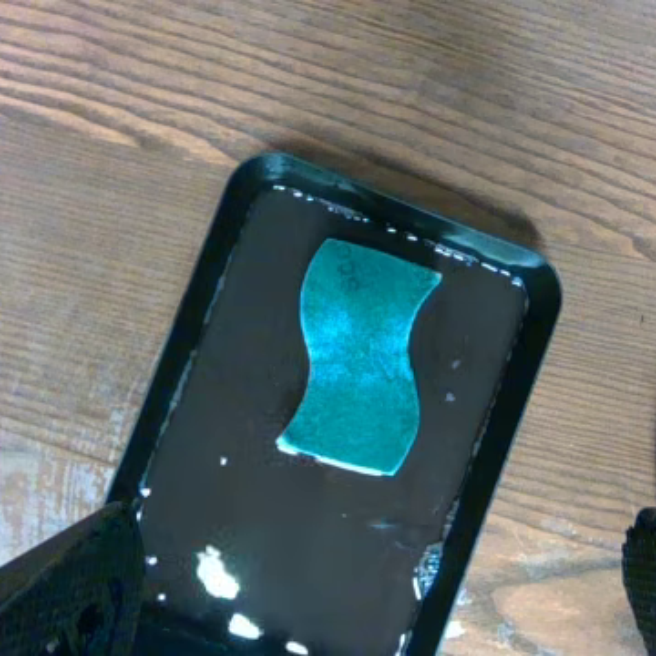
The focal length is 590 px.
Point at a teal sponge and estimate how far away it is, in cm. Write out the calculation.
Position in the image: (358, 358)
Opposite edges: (342, 468), (376, 250)
Apparent span = √((376 - 342)² + (468 - 250)²) = 221 px
True span ≈ 11.6 cm
Depth = focal length · true span / apparent span = 590 · 11.6 / 221 = 31.0 cm
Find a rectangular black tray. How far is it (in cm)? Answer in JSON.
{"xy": [217, 420], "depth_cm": 33.0}
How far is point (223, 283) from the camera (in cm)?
33.2
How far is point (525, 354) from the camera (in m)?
0.343
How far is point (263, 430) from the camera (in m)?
0.333
